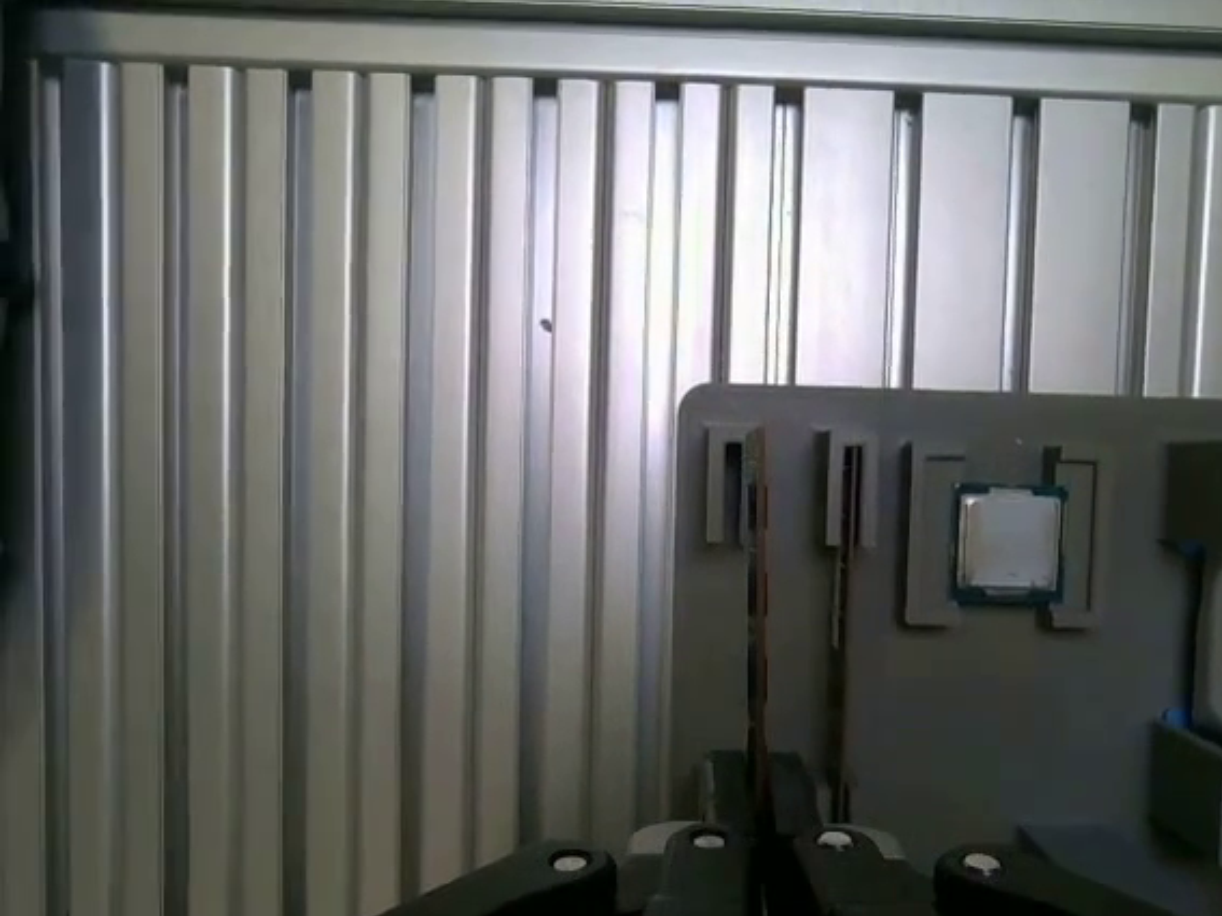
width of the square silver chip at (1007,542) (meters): 0.034
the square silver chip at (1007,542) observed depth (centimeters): 26.5
